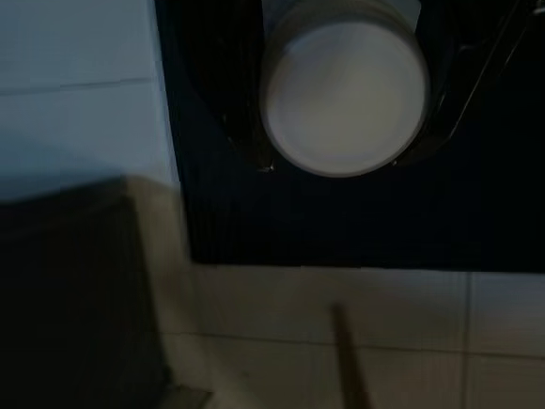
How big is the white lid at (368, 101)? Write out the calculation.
Physical span ≈ 3.4 cm
Edge pixels: (267, 86), (424, 110)
Span in pixels = √((424 - 267)² + (110 - 86)²) = 159 px
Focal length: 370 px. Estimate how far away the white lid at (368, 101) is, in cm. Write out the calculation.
Distance from the camera = focal length · physical span / span in pixels = 370 · 3.4 / 159 = 7.9 cm
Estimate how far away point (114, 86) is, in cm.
80.9
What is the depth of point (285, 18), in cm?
8.1
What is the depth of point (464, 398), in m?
0.826
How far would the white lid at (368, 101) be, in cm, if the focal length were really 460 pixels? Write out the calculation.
Distance from the camera = focal length · physical span / span in pixels = 460 · 3.4 / 159 = 9.8 cm
